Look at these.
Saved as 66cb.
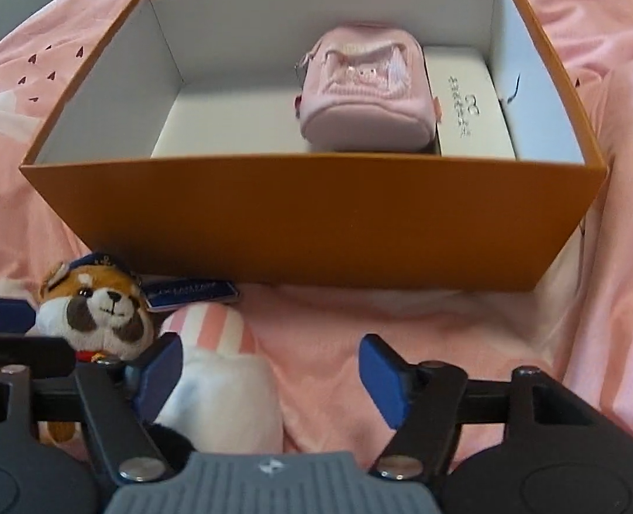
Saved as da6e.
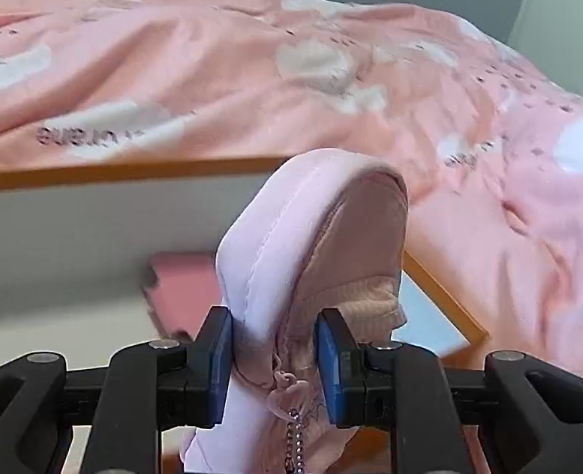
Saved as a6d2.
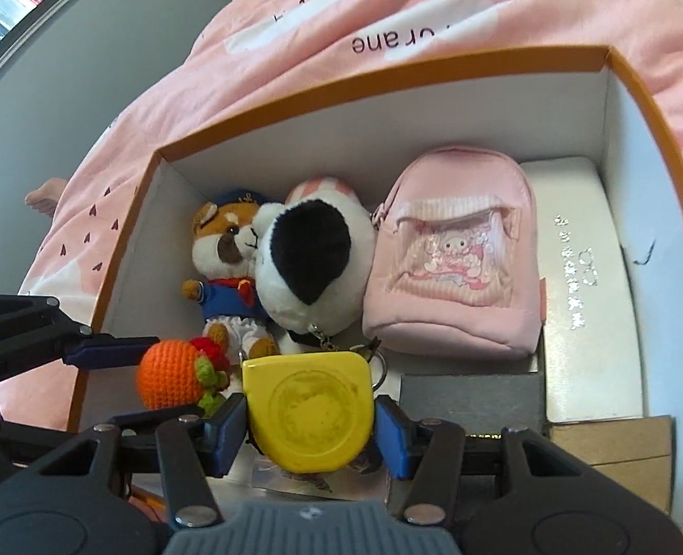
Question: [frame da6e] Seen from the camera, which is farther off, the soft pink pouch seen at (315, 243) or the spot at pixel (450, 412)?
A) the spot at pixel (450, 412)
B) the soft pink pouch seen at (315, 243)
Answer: B)

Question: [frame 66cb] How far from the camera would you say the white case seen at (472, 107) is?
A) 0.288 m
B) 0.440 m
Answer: A)

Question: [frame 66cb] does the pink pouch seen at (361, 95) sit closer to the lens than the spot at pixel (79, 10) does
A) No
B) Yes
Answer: B)

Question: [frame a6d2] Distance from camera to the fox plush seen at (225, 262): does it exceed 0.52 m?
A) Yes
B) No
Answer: B)

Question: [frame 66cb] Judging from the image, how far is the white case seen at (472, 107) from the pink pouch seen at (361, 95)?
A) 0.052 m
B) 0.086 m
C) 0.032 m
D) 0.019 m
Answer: B)

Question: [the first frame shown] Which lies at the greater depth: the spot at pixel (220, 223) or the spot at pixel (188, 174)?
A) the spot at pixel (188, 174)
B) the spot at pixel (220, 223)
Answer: B)

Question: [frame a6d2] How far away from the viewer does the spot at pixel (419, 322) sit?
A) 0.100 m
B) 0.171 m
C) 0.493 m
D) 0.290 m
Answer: B)

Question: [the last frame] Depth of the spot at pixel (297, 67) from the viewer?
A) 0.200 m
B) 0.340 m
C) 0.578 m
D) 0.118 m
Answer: B)

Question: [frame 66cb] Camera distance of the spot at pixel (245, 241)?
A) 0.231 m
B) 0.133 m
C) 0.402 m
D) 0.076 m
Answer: A)

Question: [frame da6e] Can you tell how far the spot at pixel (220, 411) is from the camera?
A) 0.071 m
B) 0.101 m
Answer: B)

